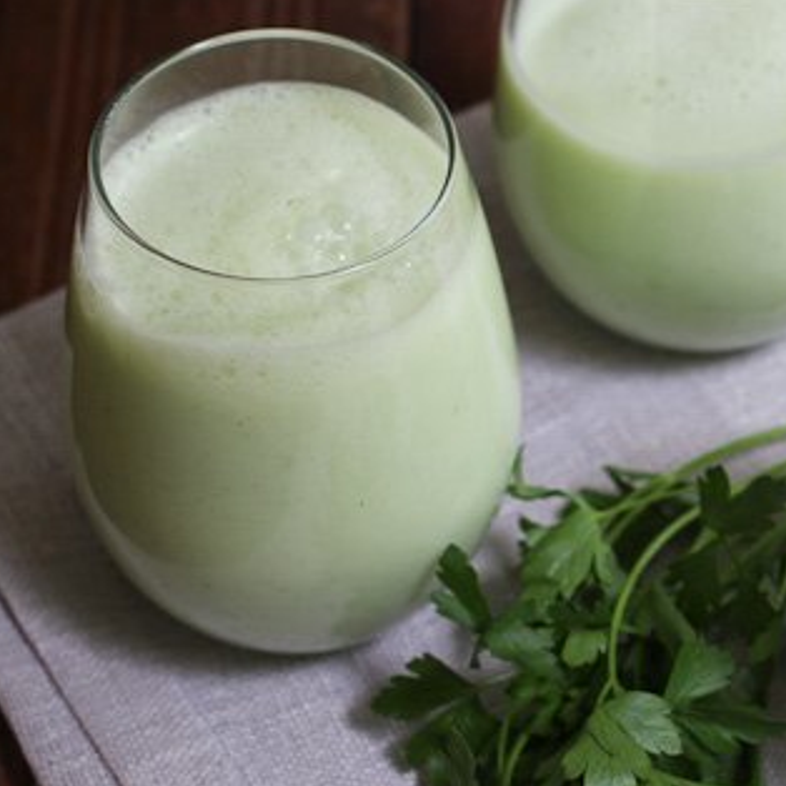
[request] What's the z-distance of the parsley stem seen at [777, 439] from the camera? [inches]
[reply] Approx. 29.5 inches.
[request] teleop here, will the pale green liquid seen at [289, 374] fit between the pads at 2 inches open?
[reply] No.
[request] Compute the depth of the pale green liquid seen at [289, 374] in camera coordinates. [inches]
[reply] Approx. 25.3 inches.
